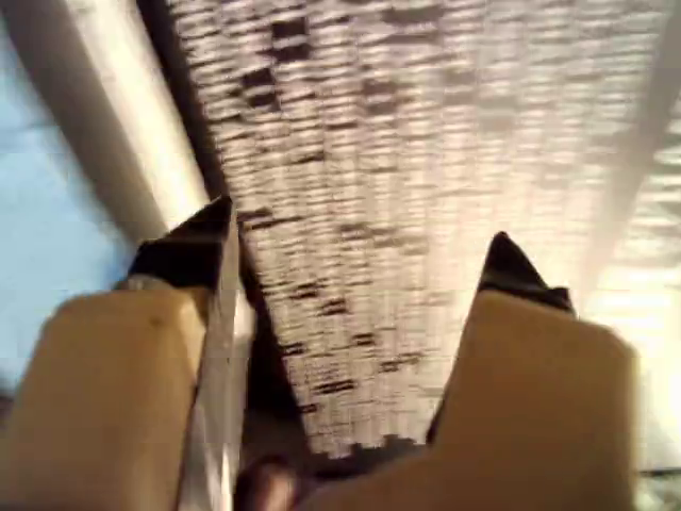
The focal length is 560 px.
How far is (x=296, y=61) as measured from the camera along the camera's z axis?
0.566 meters

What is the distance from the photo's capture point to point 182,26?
533 millimetres

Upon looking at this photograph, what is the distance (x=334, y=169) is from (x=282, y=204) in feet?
0.294

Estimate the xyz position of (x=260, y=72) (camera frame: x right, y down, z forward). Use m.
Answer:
(-0.060, -0.198, 0.578)

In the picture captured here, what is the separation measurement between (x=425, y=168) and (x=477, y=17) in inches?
7.55

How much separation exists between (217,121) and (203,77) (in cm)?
5.8

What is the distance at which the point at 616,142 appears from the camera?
0.607 m

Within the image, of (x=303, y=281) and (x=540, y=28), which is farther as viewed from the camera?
(x=303, y=281)

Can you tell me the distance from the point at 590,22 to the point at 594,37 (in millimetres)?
16

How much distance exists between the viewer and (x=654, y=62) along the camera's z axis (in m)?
0.530

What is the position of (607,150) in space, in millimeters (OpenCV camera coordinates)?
(321, -126, 618)

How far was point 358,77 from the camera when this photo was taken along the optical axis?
1.892 feet

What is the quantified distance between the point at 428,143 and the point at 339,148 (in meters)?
0.102

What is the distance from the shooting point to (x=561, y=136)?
61.0 centimetres

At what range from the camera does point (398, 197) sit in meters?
0.708

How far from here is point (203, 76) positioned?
1.895 ft

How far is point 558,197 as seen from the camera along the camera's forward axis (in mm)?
676

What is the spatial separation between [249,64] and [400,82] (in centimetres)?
15.6

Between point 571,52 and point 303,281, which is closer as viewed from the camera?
point 571,52

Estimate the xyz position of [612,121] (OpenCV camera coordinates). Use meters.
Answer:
(0.312, -0.151, 0.588)
